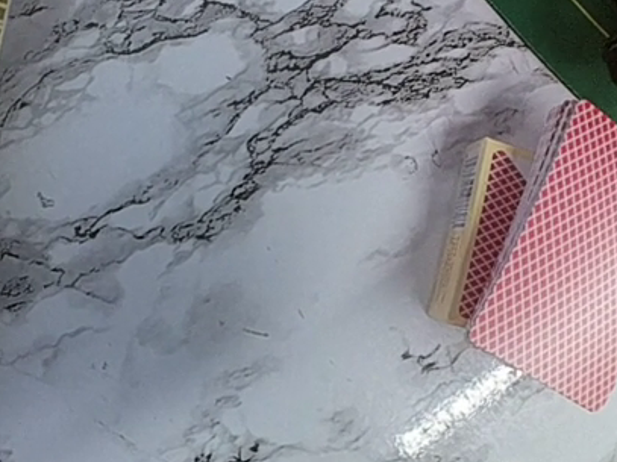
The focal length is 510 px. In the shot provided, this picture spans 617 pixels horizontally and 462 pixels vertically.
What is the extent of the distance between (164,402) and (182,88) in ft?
0.38

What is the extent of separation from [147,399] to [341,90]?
0.13 m

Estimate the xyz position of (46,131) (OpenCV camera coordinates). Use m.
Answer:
(-0.098, -0.038, 0.173)

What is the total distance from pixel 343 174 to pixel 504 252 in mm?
62

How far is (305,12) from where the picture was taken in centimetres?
18.1

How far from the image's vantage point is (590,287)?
0.15 meters

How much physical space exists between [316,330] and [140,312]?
0.06 meters

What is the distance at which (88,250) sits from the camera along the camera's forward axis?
174 mm

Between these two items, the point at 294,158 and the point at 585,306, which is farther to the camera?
the point at 294,158

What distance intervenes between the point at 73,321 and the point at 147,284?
33 millimetres

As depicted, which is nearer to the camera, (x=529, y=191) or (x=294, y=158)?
(x=529, y=191)

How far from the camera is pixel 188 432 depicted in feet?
0.58

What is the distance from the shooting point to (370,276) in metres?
0.18

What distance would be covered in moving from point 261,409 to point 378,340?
49mm

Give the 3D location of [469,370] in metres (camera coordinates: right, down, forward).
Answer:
(0.062, 0.053, 0.184)

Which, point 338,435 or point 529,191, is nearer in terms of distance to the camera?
point 529,191

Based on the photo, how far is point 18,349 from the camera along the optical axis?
0.559 ft

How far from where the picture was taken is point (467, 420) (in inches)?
7.25

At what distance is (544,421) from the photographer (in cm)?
18.7

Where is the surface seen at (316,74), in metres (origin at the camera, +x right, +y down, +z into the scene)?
(0.003, -0.057, 0.181)

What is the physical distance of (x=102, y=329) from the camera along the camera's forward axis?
0.570 feet
